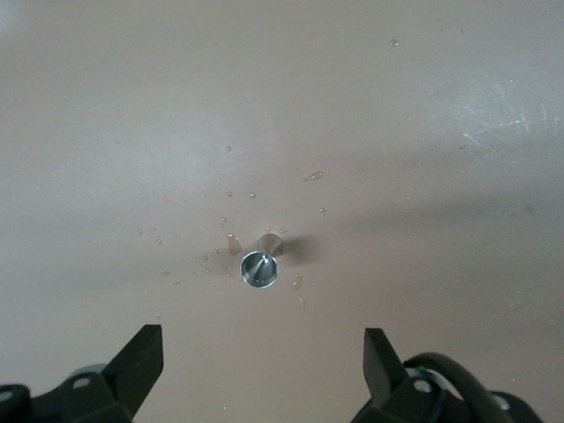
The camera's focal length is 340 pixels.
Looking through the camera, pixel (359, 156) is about five hundred fifteen millimetres away.
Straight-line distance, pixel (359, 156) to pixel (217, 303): three hundred thirty millimetres.
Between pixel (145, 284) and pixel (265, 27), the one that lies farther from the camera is pixel (145, 284).
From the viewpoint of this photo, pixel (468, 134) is four hundred ninety-eight millimetres away.
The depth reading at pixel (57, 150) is five hundred fifty millimetres.
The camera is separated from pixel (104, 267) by five hundred seventy-seven millimetres.
